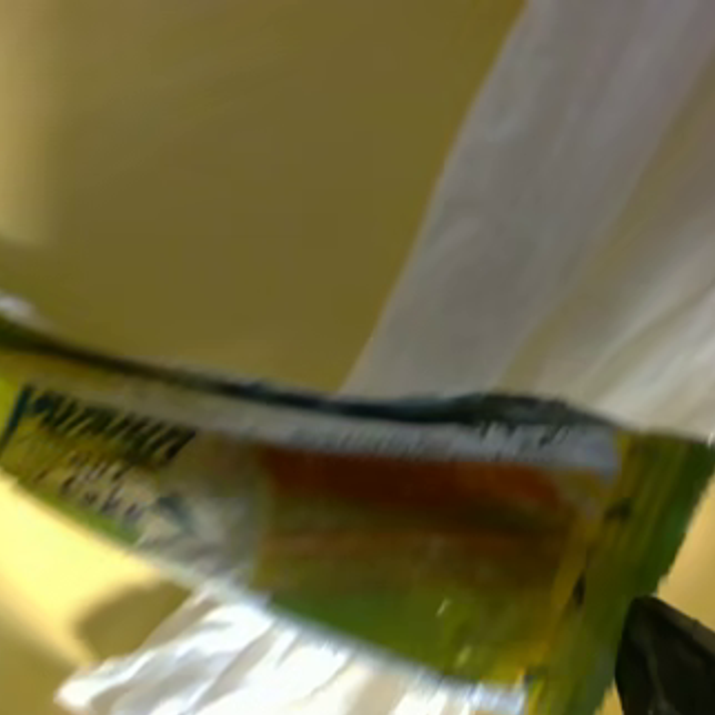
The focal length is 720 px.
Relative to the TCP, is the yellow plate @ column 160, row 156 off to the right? No
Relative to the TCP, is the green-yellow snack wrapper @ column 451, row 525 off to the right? Yes
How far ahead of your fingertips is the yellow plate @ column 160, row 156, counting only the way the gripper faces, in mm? 72
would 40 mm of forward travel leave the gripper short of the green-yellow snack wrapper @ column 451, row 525 No
